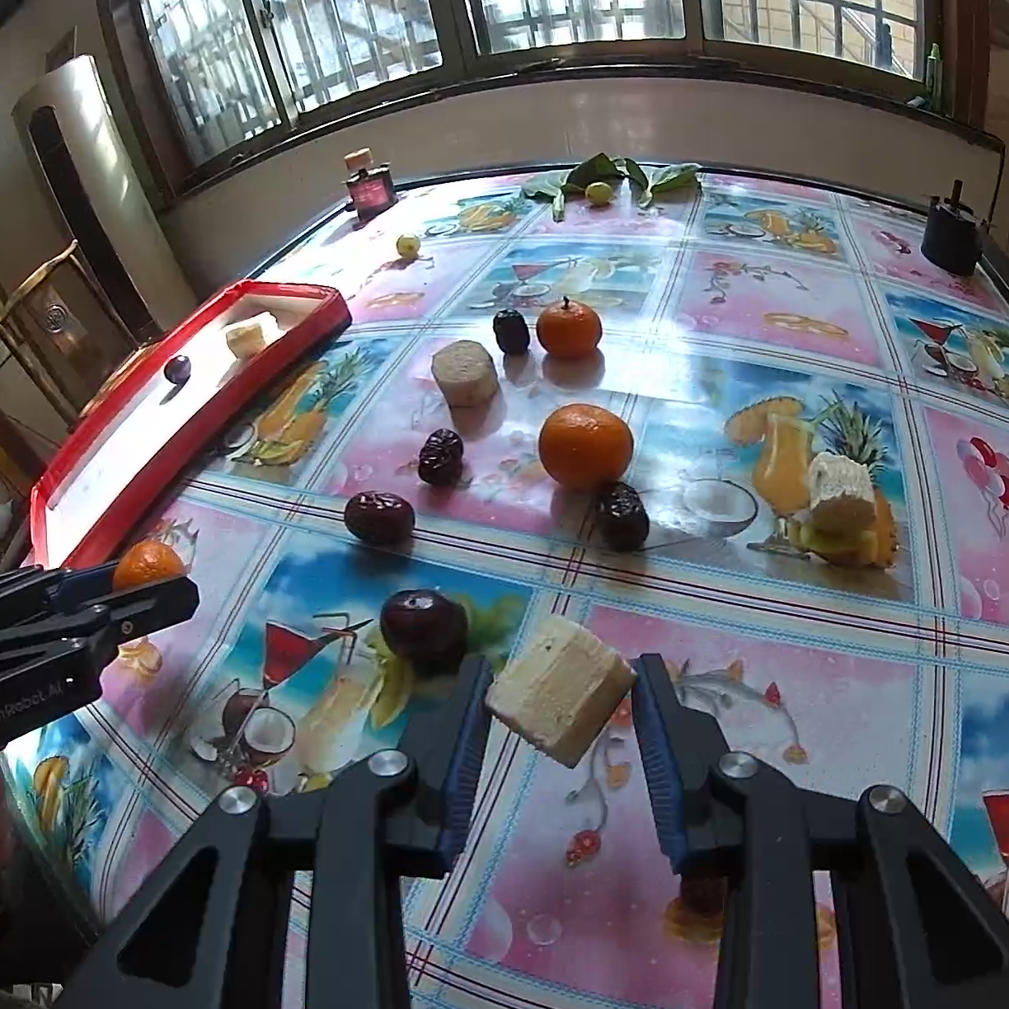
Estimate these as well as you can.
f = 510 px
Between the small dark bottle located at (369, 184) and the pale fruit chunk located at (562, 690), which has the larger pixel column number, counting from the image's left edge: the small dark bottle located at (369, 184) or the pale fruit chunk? the pale fruit chunk
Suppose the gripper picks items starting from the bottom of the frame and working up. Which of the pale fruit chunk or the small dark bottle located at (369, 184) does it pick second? the small dark bottle
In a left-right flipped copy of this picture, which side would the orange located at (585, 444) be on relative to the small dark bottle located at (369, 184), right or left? left
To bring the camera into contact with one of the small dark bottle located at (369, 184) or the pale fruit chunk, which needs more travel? the small dark bottle
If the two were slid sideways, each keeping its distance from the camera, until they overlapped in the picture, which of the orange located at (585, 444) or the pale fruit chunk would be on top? the pale fruit chunk
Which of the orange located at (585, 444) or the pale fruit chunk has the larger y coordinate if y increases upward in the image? the orange
